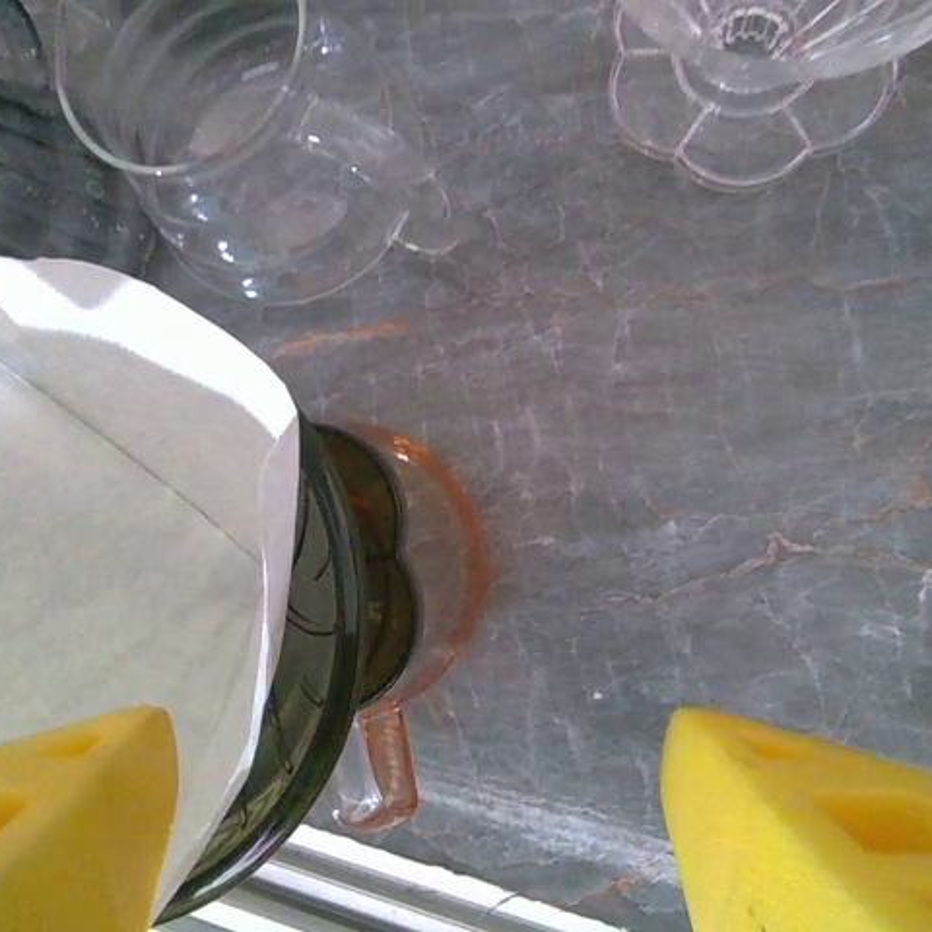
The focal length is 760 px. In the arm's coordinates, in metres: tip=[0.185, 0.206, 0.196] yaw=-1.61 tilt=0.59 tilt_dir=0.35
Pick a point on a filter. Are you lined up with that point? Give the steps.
Filter: at (43, 546)
Where the gripper would land: (548, 600)
Error right in the picture ≈ -0.067 m
Error up in the picture ≈ 0.023 m
Picture right, in the arm's axes = (cos(yaw), sin(yaw)) = (cos(-1.61), sin(-1.61)) = (-0.039, -0.999)
Picture up, in the arm's axes = (-sin(yaw), cos(yaw)) = (0.999, -0.039)
Move = error right * picture right + error up * picture up = -0.067 * (-0.039, -0.999) + 0.023 * (0.999, -0.039) = (0.026, 0.066) m
Goal = tip + move = (0.185, 0.206) + (0.026, 0.066) = (0.211, 0.272) m
Length of the move = sqrt(0.026^2 + 0.066^2) = 0.071 m
Lined up (within 0.02 m)? 0.071 >= 0.02, so no
